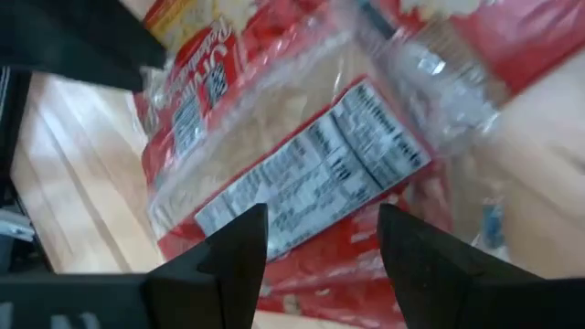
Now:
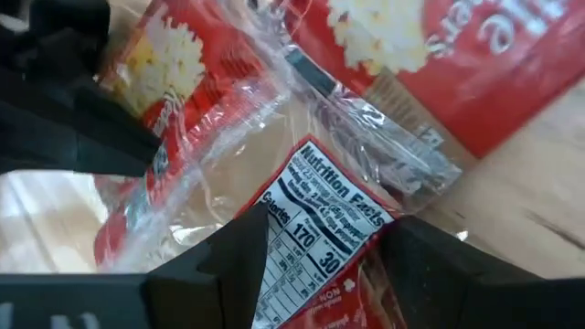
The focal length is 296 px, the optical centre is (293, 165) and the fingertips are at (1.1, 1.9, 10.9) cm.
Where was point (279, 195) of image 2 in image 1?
[327, 126]
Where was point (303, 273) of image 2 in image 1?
[334, 201]
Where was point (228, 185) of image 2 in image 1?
[281, 112]
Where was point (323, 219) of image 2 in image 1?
[363, 155]
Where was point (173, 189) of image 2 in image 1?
[228, 112]
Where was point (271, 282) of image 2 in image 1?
[304, 205]
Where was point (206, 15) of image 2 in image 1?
out of view
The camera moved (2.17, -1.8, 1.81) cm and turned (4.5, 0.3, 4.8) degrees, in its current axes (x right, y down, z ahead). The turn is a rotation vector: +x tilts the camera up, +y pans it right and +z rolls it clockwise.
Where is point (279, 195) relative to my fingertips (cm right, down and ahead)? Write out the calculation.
Match in image 1: (327, 126)
Lens distortion: small
With the camera's turn undone = (327, 126) rotated by (-4.5, -0.3, -4.8) degrees = (323, 147)
Shift in y = 147 − 195 = -48 px
Pixels from centre = 147 − 165 = -18 px
Depth = (focal length × move down − pixels from centre × move ahead) / shift = (296 × (-1.8) − (-18) × 1.81) / (-48) = (-532.8 − (-32.58)) / (-48) = -500.22 / (-48) = 10.4 cm
Right of the camera = (x − centre x) × depth / focal length = (279 − 293) × 10.4 / 296 = -0.5 cm
Down from the camera = (y − centre y) × depth / focal length = (195 − 165) × 10.4 / 296 = 1.1 cm
Offset = (right, down, depth) − fingertips = (-0.5, 1.1, 10.4) − (1.1, 1.9, 10.9) = (-1.6, -0.8, -0.5) cm
Between the fingers? yes
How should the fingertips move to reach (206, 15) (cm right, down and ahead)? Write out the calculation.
Match in image 1: out of view, so can't triangulate
Depth ≈ 13.9 cm
Right of the camera = (x − centre x) × depth / focal length = (206 − 293) × 13.9 / 296 = -4.1 cm
Down from the camera = (y − centre y) × depth / focal length = (15 − 165) × 13.9 / 296 = -7.0 cm
Offset = (right, down, depth) − fingertips = (-4.1, -7.0, 13.9) − (1.1, 1.9, 10.9) = (-5.2, -8.9, 3.0) cm
Between the fingers? no
